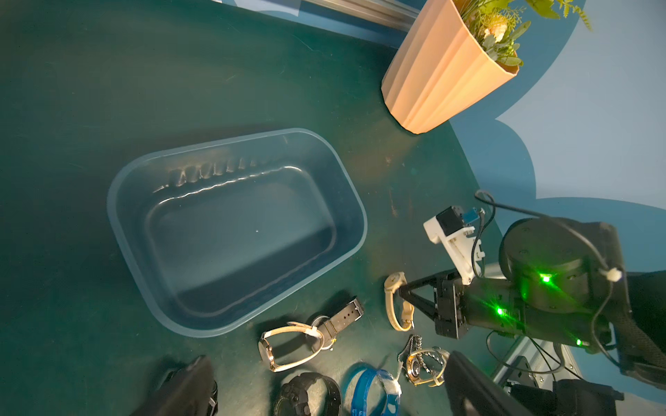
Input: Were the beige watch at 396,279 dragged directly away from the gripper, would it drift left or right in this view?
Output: right
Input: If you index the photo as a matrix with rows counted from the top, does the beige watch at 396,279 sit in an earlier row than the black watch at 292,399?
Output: yes
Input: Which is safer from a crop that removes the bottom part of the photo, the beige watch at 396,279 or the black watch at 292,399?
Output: the beige watch
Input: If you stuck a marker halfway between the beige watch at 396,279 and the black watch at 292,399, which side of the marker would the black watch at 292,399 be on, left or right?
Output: left
